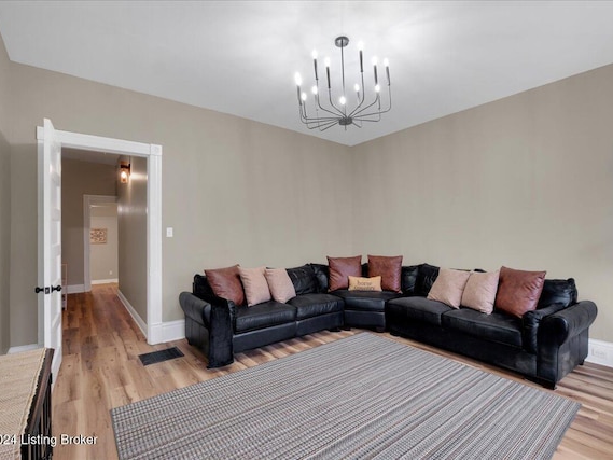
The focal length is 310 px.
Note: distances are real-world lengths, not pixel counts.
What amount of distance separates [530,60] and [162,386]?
4.58m

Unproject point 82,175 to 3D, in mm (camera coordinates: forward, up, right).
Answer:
(7349, 1256, -5092)

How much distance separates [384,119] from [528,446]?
398 cm

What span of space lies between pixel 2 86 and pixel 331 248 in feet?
14.7

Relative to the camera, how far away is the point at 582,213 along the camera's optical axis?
10.3ft

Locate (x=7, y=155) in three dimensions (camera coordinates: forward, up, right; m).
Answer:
(2.97, 0.68, -2.72)

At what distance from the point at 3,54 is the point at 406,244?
505 cm

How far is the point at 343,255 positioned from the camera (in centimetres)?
581

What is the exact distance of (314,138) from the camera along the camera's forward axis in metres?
5.40

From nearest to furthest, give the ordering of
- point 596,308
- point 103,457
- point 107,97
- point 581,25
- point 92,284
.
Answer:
point 103,457 < point 581,25 < point 596,308 < point 107,97 < point 92,284

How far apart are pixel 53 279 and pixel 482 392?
12.4 feet

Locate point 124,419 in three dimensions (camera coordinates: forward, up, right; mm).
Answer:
(2253, -1335, -1276)

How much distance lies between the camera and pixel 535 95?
3.47 meters

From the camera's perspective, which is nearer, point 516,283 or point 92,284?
point 516,283

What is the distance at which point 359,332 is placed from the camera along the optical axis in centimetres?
411

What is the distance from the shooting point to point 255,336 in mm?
3422

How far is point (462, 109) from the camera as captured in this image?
13.5 feet

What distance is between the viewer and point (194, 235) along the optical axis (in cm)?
412

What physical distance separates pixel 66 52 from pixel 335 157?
3912mm

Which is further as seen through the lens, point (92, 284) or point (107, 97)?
point (92, 284)

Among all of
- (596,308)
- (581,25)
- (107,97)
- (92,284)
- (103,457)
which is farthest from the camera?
(92,284)

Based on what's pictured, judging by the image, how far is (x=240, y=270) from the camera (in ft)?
13.0

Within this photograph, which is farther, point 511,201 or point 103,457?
point 511,201
